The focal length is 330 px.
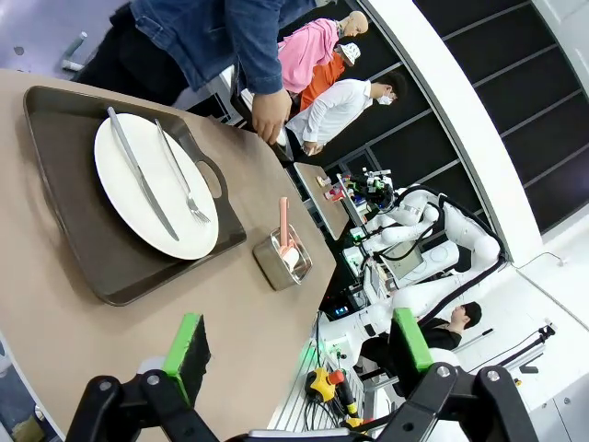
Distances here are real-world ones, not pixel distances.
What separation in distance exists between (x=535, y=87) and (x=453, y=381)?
5477 mm

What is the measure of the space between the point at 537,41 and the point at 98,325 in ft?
19.000

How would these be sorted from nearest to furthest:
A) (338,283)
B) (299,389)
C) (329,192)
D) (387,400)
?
(299,389) → (387,400) → (338,283) → (329,192)

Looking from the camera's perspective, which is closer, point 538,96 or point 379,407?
point 379,407

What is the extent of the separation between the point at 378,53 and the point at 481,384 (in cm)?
543.6

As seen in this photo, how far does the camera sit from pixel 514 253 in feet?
14.174

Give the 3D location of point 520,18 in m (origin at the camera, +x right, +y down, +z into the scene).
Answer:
(3.422, -3.129, 3.501)

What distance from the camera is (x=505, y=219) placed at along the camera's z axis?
4302mm

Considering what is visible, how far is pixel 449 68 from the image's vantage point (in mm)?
4109

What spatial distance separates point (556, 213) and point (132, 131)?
18.365 feet

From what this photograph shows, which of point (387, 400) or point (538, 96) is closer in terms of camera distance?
point (387, 400)

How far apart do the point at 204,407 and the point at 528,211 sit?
17.317 feet

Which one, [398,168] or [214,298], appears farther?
[398,168]

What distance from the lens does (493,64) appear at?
3860mm

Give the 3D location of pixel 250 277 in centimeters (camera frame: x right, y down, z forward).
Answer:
(-8.3, 9.9, 63.5)

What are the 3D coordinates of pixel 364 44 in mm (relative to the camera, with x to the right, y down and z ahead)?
(1113, -2845, 4645)

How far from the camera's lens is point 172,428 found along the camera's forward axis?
7.8cm

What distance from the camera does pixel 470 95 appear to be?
4.111 metres

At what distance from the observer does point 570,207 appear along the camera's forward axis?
394.3 centimetres

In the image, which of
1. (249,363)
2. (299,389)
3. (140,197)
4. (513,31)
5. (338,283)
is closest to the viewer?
(140,197)

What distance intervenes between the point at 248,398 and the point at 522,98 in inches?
207.52

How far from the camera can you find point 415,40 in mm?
4155

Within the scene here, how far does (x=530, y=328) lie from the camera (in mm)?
2894
